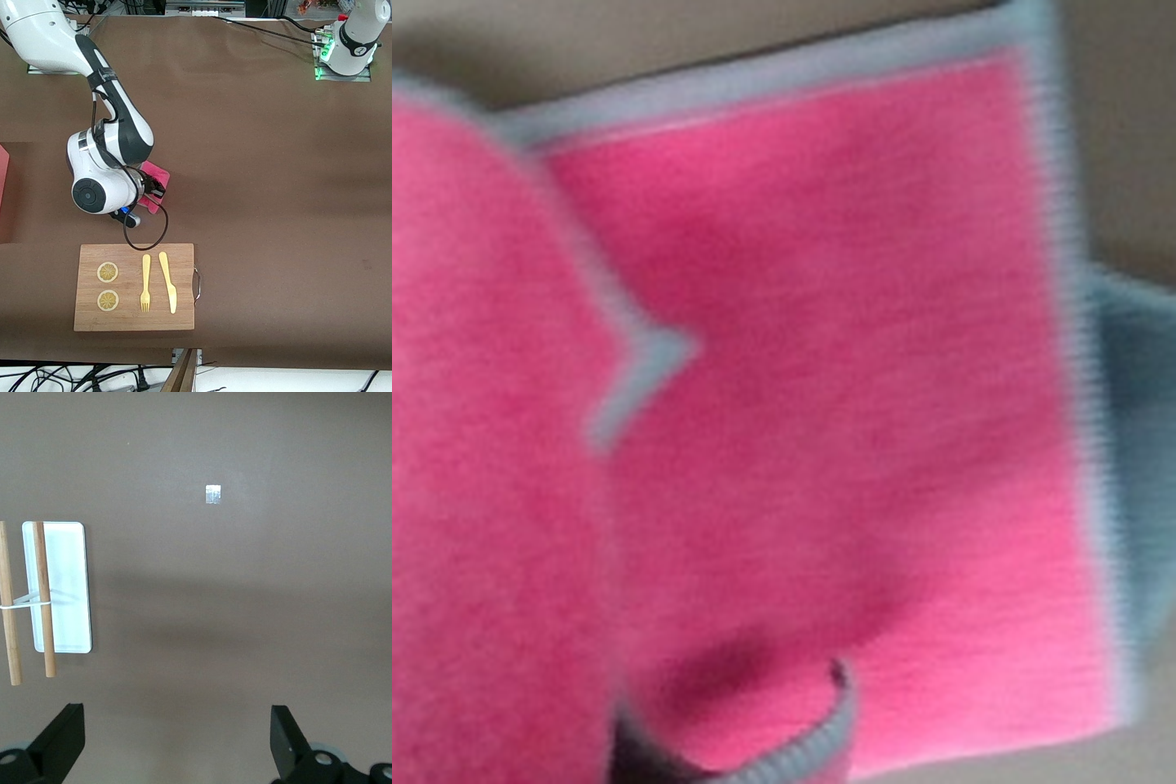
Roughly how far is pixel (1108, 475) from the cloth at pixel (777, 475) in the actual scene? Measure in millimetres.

65 mm

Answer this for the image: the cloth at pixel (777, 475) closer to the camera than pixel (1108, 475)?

yep

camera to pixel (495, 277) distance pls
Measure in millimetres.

164 mm

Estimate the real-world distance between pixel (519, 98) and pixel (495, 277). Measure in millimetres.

34 mm

